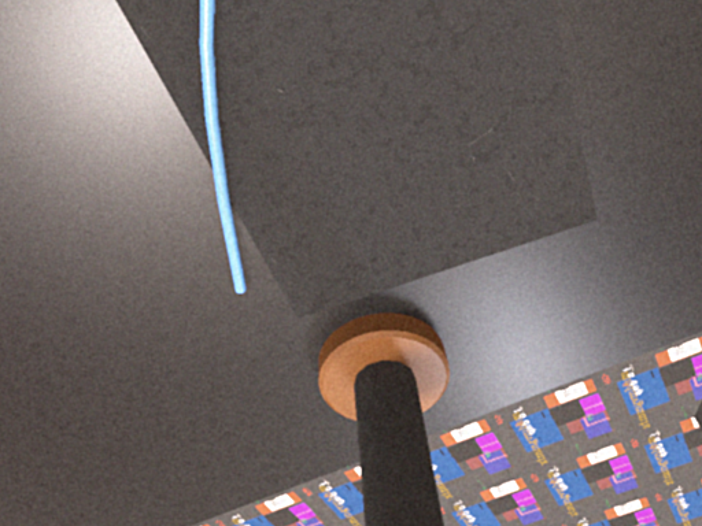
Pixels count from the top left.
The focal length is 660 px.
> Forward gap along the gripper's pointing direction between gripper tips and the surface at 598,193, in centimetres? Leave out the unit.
27.2
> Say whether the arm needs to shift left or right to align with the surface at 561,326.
right
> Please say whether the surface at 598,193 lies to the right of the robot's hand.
yes
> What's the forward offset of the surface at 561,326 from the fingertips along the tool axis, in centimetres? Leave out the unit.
27.1
